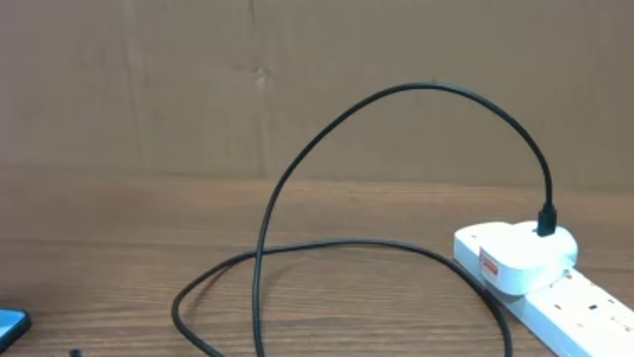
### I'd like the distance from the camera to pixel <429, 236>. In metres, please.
About 0.506 m from the camera.

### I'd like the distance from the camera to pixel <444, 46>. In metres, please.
About 0.565 m from the camera.

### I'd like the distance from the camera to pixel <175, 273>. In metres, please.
About 0.473 m from the camera.

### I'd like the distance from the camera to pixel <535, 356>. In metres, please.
About 0.349 m from the camera.

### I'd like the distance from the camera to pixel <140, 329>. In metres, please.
About 0.408 m from the camera.

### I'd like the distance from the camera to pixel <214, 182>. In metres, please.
About 0.650 m from the camera.

